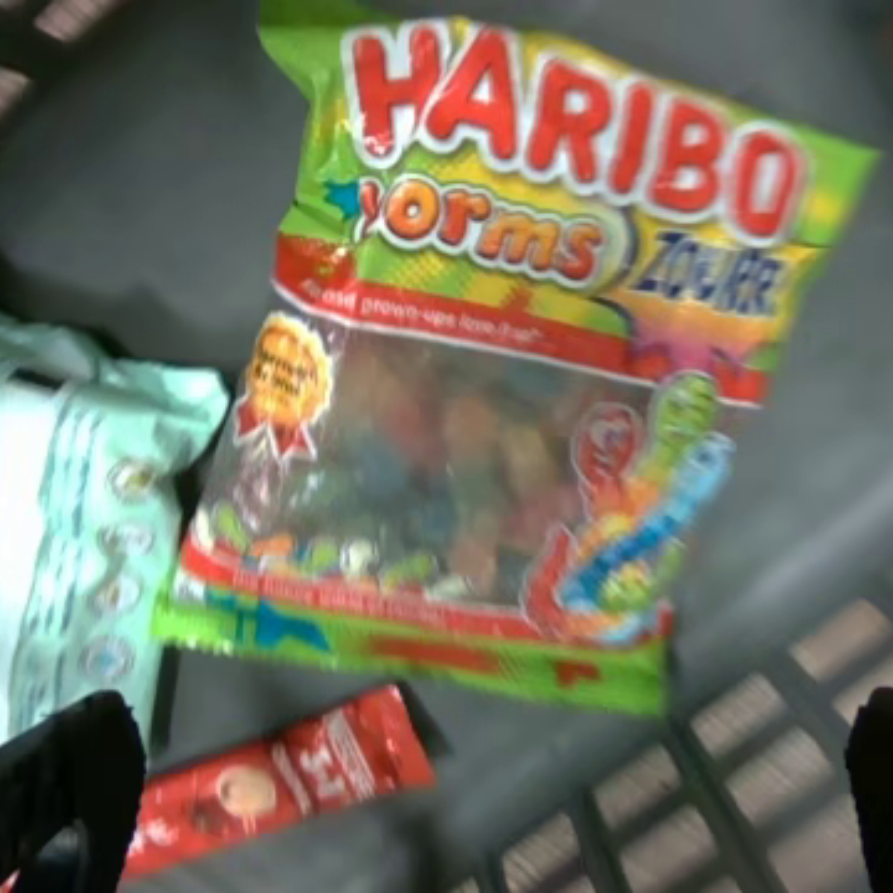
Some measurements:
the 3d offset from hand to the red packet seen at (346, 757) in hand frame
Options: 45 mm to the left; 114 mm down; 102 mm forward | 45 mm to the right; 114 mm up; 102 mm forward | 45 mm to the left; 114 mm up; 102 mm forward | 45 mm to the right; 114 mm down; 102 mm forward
45 mm to the left; 114 mm down; 102 mm forward
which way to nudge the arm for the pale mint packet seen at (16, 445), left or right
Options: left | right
left
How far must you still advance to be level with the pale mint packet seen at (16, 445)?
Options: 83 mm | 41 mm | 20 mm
83 mm
